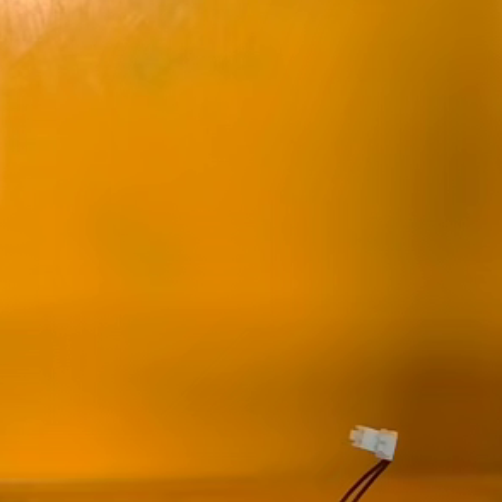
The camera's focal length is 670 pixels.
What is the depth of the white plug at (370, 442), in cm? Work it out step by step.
Real size ≈ 1.3 cm
Endpoints: (351, 439), (395, 446)
Apparent size = √((395 - 351)² + (446 - 439)²) = 45 px
Distance from the camera = focal length × real size / apparent size = 670 × 1.3 / 45 = 19.4 cm
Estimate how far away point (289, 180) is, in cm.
16.8
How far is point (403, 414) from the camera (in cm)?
19.4
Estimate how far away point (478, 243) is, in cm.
17.6
